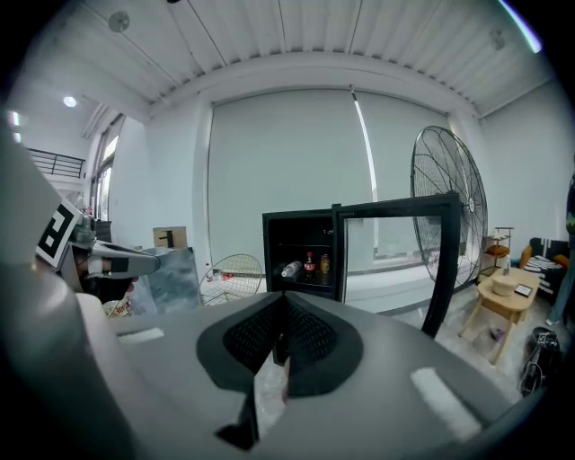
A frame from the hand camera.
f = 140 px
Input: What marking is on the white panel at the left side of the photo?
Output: It has a black-and-white square marker pattern on it.
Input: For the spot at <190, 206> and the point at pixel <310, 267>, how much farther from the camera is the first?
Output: 19.2 inches behind.
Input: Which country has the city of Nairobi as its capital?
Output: Nairobi is the capital of Kenya.
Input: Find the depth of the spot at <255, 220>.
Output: Looks like 52.4 inches.
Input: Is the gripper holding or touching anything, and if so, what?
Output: Something whitish, unclear what
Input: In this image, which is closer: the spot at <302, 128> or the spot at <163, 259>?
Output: The spot at <163, 259> is closer to the camera.
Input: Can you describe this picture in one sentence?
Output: A wide fisheye view of a bright white room shows a gripper in front of an open black cabinet with a few bottles inside, with a large fan and a small wooden table to the right.
